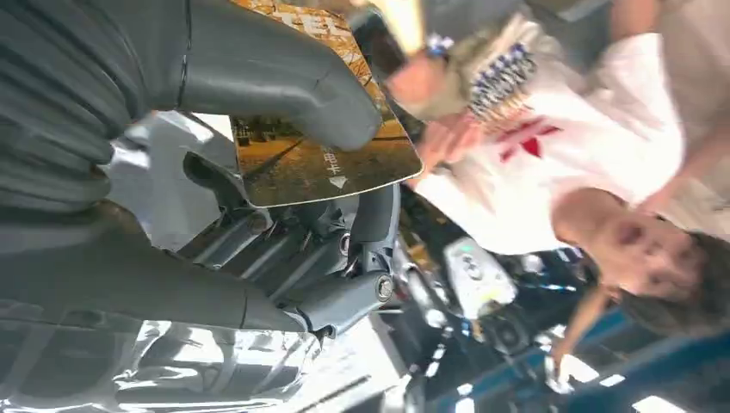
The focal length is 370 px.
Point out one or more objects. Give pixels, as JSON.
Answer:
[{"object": "card", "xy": [331, 158]}]

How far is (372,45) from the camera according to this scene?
52.4 centimetres

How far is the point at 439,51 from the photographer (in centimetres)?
61.9
